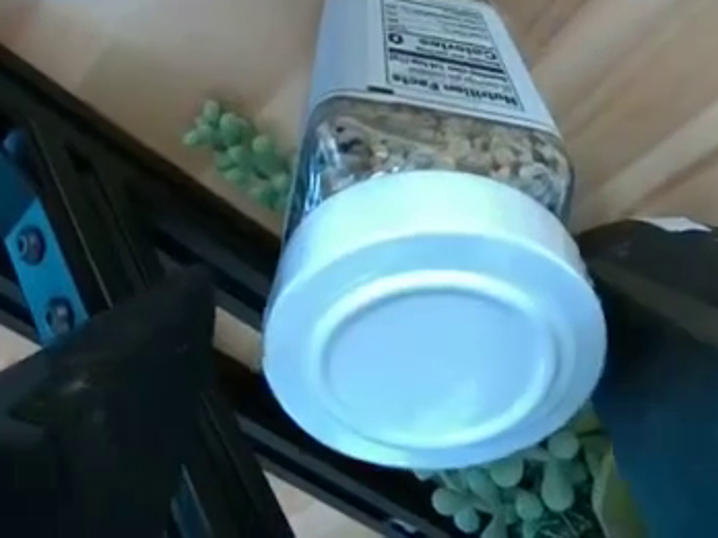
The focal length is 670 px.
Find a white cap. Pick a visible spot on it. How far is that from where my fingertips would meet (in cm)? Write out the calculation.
Where the fingertips would meet: pixel (381, 290), depth: about 11.0 cm
White cap: pixel (432, 361), depth: about 8.8 cm
Ahead = object depth - fingertip depth = 8.8 - 11.0 = -2.2 cm
Right of the fingertips: about 0.5 cm
Down from the fingertips: about 0.6 cm
Straight-line distance = sqrt(ahead^2 + right^2 + down^2) = sqrt((-2.2)^2 + 0.5^2 + 0.6^2) = 2.3 cm
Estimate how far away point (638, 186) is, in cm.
19.8
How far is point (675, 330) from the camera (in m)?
0.076
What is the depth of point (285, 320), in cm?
8.6
